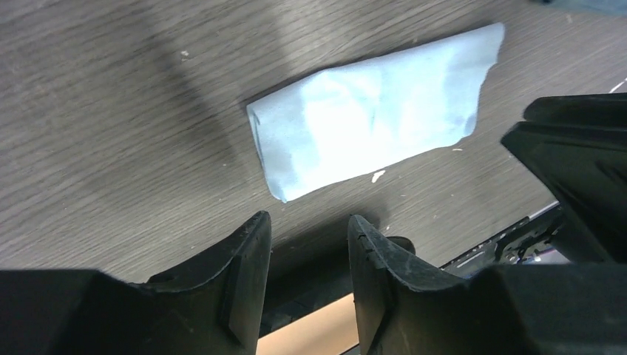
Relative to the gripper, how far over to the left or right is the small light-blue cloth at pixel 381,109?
3.8 cm to the right
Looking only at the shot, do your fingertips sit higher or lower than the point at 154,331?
higher
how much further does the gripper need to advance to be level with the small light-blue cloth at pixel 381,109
5.1 cm
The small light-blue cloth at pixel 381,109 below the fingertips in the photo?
no
